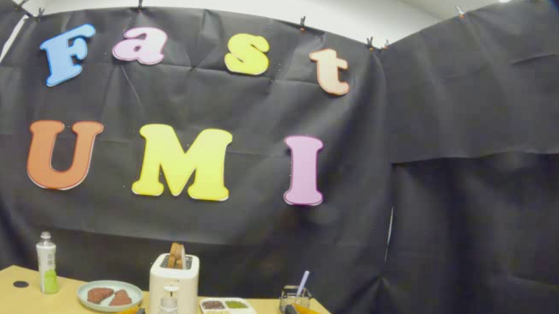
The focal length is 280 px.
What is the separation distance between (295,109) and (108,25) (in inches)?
37.88

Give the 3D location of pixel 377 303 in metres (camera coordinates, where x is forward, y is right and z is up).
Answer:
(1.019, 0.488, -0.703)

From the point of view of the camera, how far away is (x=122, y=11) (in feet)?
3.29

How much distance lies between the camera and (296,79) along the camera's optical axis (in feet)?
3.83

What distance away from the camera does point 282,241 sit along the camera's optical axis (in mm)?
976

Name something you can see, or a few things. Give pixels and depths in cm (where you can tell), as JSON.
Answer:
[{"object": "white toaster", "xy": [175, 284], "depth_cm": 56.7}, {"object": "divided snack dish", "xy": [227, 309], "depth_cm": 66.7}, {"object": "plate", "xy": [109, 296], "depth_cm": 58.3}, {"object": "glass", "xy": [294, 298]}]

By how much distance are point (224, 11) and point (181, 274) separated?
50.92 inches

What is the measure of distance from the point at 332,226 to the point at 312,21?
1.15 metres

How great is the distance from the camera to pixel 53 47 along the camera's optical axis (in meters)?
0.85

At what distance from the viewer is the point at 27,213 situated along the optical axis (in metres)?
0.67

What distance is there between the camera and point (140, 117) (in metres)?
0.93

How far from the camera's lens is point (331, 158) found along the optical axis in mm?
1108

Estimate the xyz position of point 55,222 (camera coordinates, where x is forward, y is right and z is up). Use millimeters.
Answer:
(708, -773, -239)

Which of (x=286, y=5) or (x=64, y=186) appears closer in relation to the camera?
(x=64, y=186)

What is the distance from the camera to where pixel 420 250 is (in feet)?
3.06

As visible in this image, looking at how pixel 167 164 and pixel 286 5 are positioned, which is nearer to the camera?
pixel 167 164

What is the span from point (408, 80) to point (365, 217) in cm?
74.6
